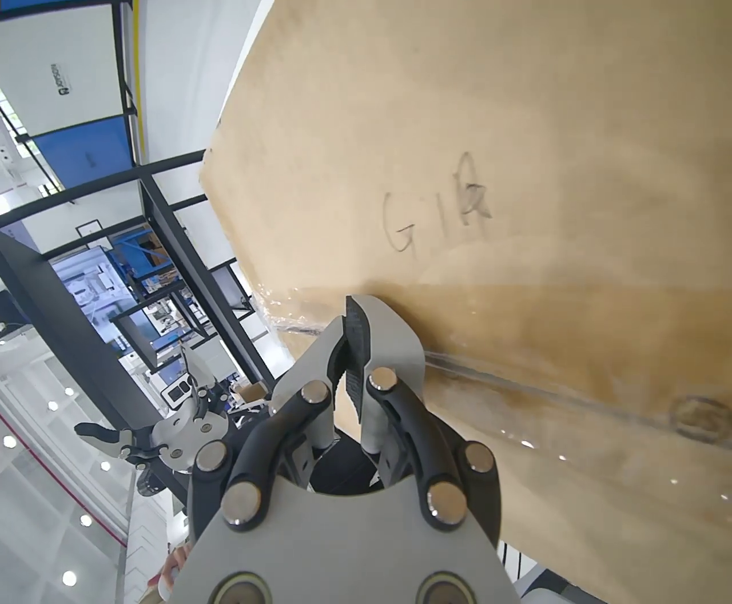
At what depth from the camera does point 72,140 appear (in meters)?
2.54

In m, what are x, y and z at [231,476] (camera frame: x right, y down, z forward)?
(-0.028, 0.037, 0.060)

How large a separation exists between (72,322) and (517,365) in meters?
0.99

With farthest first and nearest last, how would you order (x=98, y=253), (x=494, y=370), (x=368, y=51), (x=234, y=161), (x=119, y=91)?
(x=98, y=253), (x=119, y=91), (x=234, y=161), (x=494, y=370), (x=368, y=51)

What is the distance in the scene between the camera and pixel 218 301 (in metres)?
0.72

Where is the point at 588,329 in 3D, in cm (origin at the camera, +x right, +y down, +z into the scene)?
(5.2, 0.5, 6.1)

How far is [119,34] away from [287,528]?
351.4 cm

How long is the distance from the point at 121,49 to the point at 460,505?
11.897 feet

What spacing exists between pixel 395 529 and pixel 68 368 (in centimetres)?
80.3

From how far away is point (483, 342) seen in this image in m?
0.09

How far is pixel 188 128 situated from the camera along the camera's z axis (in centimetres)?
209.1

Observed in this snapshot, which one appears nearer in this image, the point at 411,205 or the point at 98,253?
the point at 411,205

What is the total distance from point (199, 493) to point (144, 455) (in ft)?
0.99

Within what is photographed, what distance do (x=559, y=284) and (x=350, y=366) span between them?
0.08 metres

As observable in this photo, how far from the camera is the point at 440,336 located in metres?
0.10

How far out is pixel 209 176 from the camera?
177 mm

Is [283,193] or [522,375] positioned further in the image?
[283,193]

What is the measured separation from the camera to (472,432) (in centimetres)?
11.2

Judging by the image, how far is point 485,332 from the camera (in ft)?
0.28

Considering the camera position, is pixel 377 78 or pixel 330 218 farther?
pixel 330 218

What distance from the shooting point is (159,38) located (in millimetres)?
1689

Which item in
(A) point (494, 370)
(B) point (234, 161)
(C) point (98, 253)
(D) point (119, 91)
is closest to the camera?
(A) point (494, 370)

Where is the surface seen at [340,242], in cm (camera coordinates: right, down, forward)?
(-0.8, -2.6, 11.5)
